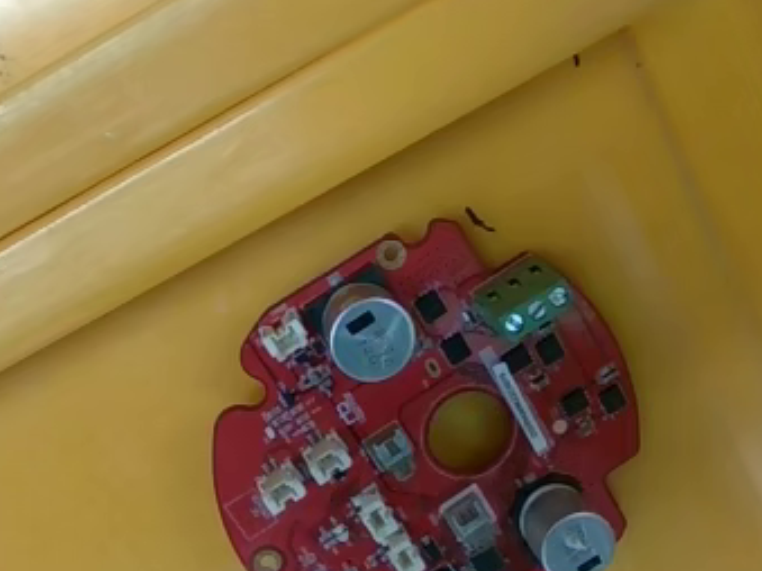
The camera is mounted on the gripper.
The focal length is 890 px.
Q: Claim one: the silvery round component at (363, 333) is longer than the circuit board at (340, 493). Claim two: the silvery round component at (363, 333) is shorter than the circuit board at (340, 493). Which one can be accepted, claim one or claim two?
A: claim two
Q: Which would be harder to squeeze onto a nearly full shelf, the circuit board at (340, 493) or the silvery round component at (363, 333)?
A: the circuit board
